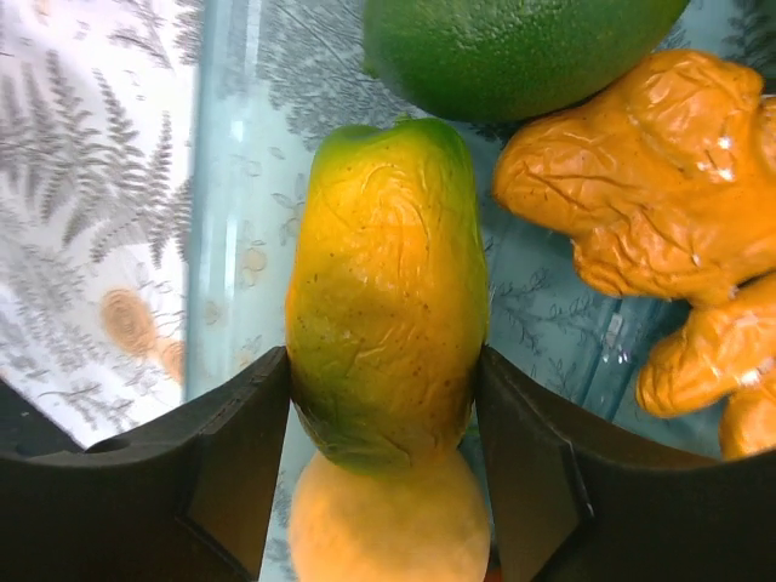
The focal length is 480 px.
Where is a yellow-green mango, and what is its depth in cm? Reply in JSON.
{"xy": [386, 292], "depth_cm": 11.9}
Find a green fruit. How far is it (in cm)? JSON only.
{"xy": [521, 41], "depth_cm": 11.0}
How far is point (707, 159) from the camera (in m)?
0.126
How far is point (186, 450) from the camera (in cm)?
7.1
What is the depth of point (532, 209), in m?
0.137
